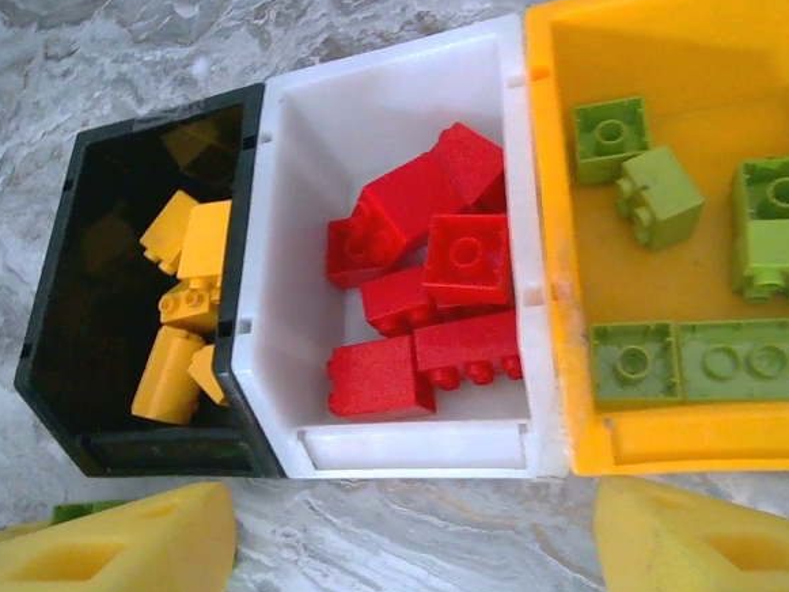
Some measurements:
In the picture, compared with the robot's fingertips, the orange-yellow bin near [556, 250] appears higher.
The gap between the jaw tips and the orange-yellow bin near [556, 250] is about 11.0 cm.
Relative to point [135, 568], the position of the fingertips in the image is higher.
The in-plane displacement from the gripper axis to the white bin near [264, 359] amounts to 5.7 cm to the left and 3.7 cm down.
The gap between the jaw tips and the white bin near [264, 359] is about 13.0 cm.
